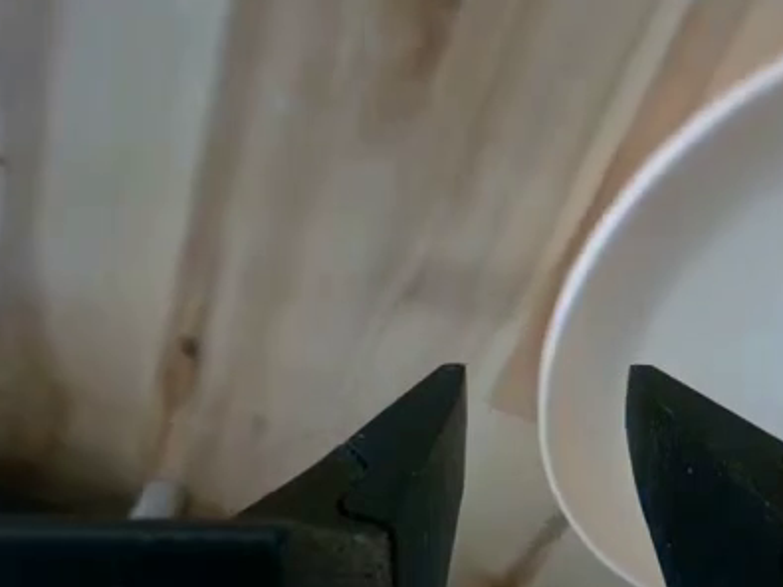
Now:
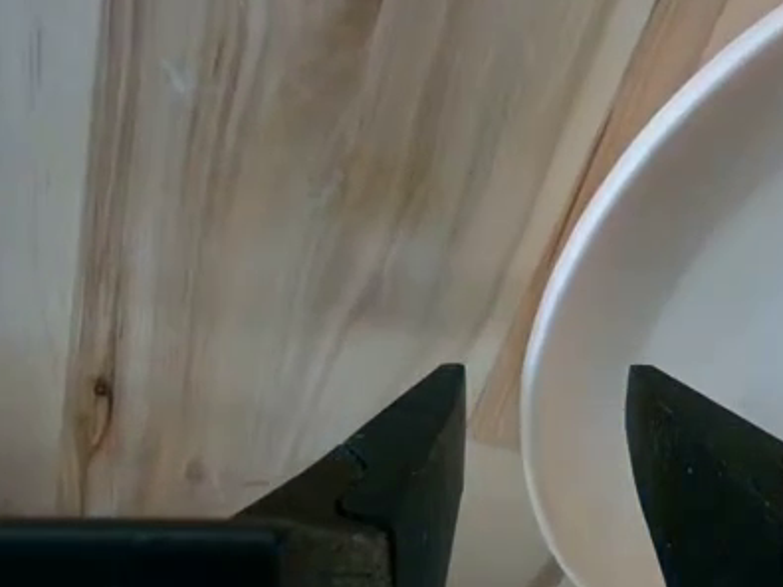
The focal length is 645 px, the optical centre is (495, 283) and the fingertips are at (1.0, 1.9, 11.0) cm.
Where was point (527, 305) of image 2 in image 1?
[548, 296]
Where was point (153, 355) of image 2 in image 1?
[234, 325]
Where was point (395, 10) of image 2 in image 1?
[458, 47]
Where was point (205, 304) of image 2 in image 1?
[281, 284]
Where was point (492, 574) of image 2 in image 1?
[499, 528]
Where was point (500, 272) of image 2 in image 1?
[530, 265]
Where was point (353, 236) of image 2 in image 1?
[409, 230]
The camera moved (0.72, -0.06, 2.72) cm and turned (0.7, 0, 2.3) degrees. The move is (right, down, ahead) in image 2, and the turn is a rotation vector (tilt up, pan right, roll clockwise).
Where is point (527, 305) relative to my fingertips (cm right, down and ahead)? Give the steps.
In image 1: (548, 296)
Lens distortion: small
Corrected for the turn = (548, 296) rotated by (-0.7, 0, -2.3) degrees = (549, 302)
Shift in x = 549 - 527 = 22 px
Pixels from centre = 549 - 495 = 54 px
Depth = (focal length * move right - pixels from centre * move ahead) / shift = (645 * 0.72 - 54 * 2.72) / 22 = (464.4 - 146.88) / 22 = 317.52 / 22 = 14.4 cm
Right of the camera = (x - centre x) * depth / focal length = (527 - 495) * 14.4 / 645 = 0.7 cm
Down from the camera = (y - centre y) * depth / focal length = (305 - 283) * 14.4 / 645 = 0.5 cm
Offset = (right, down, depth) - fingertips = (0.7, 0.5, 14.4) - (1.0, 1.9, 11.0) = (-0.3, -1.4, 3.4) cm
Between the fingers? no
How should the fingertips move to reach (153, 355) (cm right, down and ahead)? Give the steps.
In image 1: (234, 325)
Lens distortion: small
Corrected for the turn = (234, 325) rotated by (-0.7, 0, -2.3) degrees = (236, 343)
Shift in x = 236 - 153 = 83 px
Pixels from centre = 236 - 495 = -259 px
Depth = (focal length * move right - pixels from centre * move ahead) / shift = (645 * 0.72 - (-259) * 2.72) / 83 = (464.4 - (-704.48)) / 83 = 1168.88 / 83 = 14.1 cm
Right of the camera = (x - centre x) * depth / focal length = (153 - 495) * 14.1 / 645 = -7.5 cm
Down from the camera = (y - centre y) * depth / focal length = (355 - 283) * 14.1 / 645 = 1.6 cm
Offset = (right, down, depth) - fingertips = (-7.5, 1.6, 14.1) - (1.0, 1.9, 11.0) = (-8.5, -0.3, 3.1) cm
Between the fingers? no
